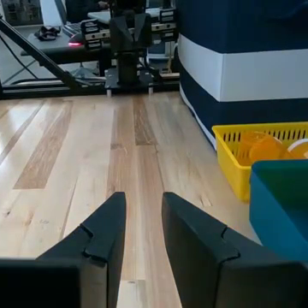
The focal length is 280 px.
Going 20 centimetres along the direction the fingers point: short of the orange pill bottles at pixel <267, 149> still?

yes

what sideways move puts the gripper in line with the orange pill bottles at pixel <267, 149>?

0.193 metres to the right

